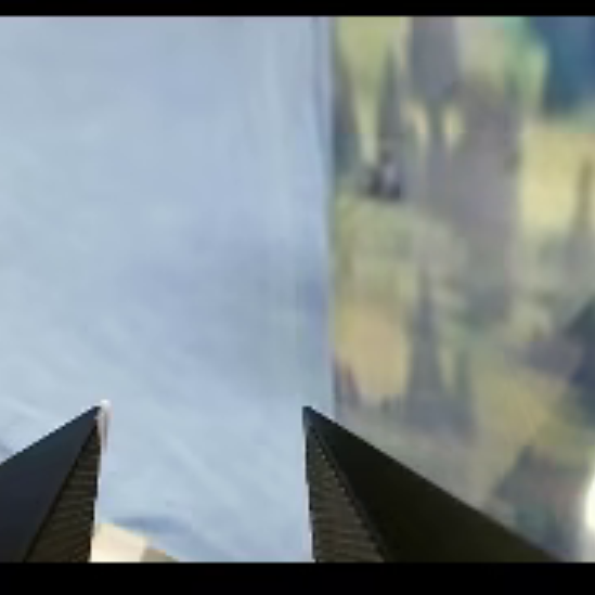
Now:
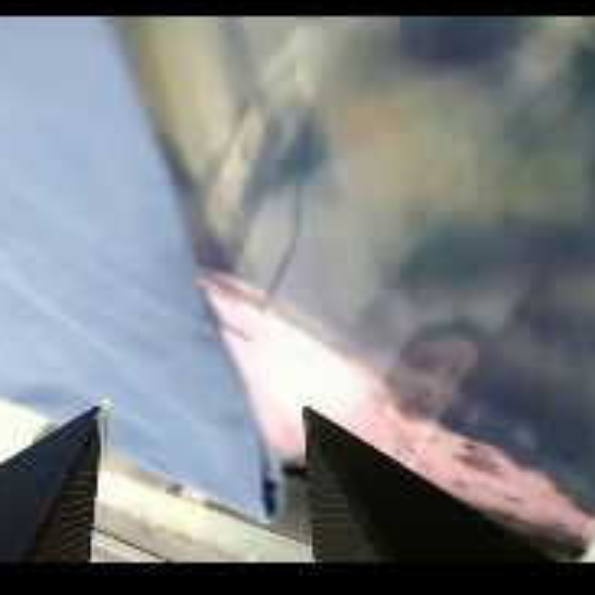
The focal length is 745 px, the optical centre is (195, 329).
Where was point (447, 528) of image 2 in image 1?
on the gripper
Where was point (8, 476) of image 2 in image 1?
on the gripper
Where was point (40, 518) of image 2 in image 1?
on the gripper
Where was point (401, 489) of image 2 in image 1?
on the gripper
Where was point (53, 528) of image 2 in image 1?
on the gripper
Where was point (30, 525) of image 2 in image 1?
on the gripper
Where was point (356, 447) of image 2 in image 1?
on the gripper
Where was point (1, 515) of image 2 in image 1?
on the gripper
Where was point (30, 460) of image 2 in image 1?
on the gripper
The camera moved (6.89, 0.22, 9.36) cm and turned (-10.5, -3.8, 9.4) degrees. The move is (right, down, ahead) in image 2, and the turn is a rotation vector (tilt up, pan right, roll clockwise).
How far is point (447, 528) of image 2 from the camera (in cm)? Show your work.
In image 1: it moves with the camera, so can't triangulate
Depth ≈ 13.1 cm
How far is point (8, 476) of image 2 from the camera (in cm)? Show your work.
In image 1: it moves with the camera, so can't triangulate
Depth ≈ 15.0 cm
